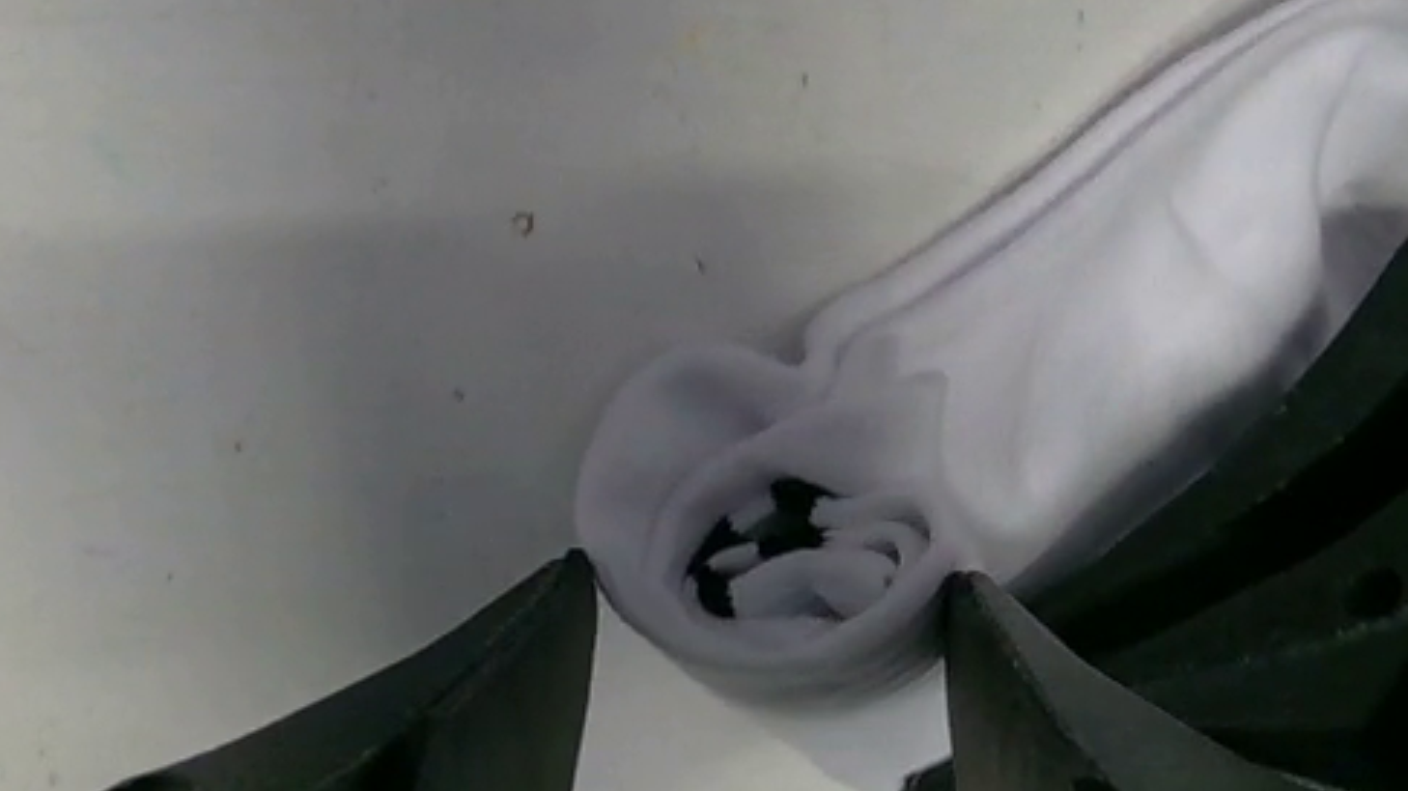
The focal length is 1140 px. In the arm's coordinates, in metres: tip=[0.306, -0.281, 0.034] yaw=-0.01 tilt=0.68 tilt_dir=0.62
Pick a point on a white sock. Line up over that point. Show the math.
White sock: pixel (995, 404)
Spot straight below the gripper: (747, 571)
Gap right in the picture ≈ 0.051 m
Gap up in the picture ≈ 0.008 m
Picture right, in the arm's axes = (cos(yaw), sin(yaw)) = (cos(-0.01), sin(-0.01)) = (1.000, -0.010)
Picture up, in the arm's axes = (-sin(yaw), cos(yaw)) = (0.010, 1.000)
Move = gap right × picture right + gap up × picture up = 0.051 × (1.000, -0.010) + 0.008 × (0.010, 1.000) = (0.051, 0.007) m
Target = tip + move = (0.306, -0.281) + (0.051, 0.007) = (0.357, -0.274) m
Length of the move = √(0.051² + 0.007²) = 0.051 m
Lined up before the move (within 0.02 m)? 0.051 ≥ 0.02, so no
